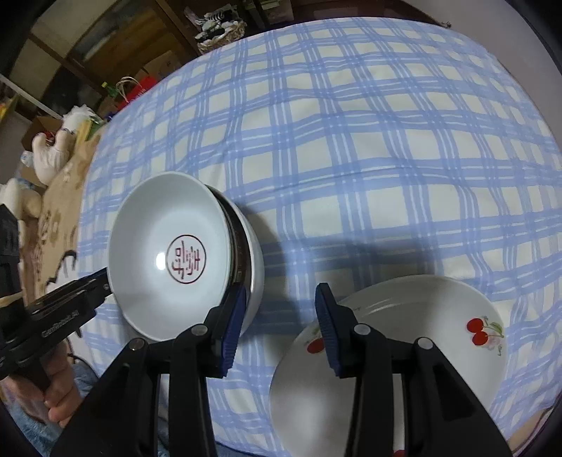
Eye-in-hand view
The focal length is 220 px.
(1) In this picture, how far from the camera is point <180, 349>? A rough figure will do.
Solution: about 6 cm
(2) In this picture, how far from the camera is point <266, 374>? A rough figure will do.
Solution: about 15 cm
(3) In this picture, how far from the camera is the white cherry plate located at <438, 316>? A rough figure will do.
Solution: about 11 cm
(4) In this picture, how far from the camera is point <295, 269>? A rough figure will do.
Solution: about 16 cm
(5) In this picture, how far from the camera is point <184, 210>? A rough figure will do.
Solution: about 15 cm
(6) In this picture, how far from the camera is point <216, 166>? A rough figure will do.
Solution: about 20 cm
